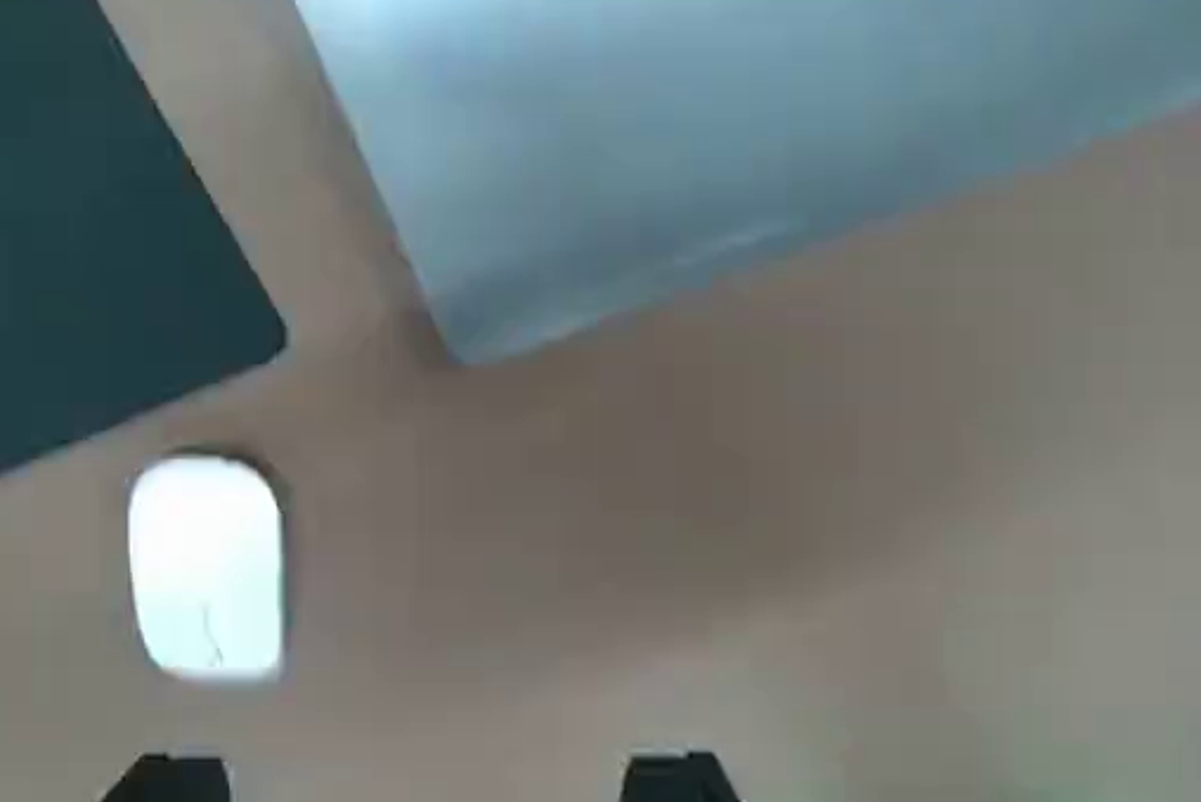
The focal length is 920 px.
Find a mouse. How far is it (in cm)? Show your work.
Position in the image: (209, 568)
Edges: (128, 568), (284, 568)
Size in the image = 284 - 128 = 156 px
Physical size: about 6.3 cm
Distance = focal length * physical size / size in the image = 920 * 6.3 / 156 = 37.2 cm
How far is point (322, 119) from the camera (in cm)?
29.2
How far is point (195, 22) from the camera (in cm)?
27.6
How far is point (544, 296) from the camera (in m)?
0.320
